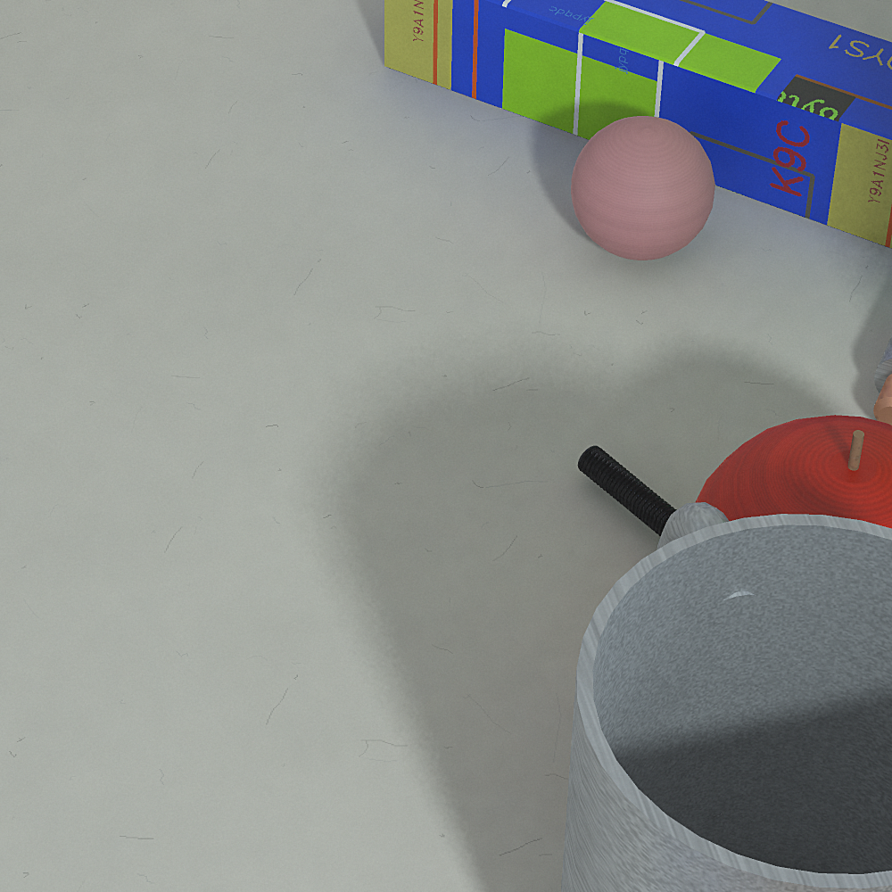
1. Can you tell me which is farther away, the surface at (156, 97) or the mug at (738, 713)? Reply in plain English.
The surface at (156, 97) lies farther out.
2. Can you tell me which is farther away, the ball at (642, 187) or the surface at (871, 865)? Reply in plain English.
The ball at (642, 187) lies farther out.
3. Can you tell me which is farther away, the surface at (591, 755) or the surface at (61, 210)? Reply in plain English.
The surface at (61, 210) lies farther out.
4. Can you tell me which is farther away, the surface at (640, 83) or the surface at (766, 760)? Reply in plain English.
The surface at (640, 83) lies farther out.
5. How much distance separates the camera from the surface at (514, 70) in mm? Reply in plain English.
Depth: 795 millimetres.
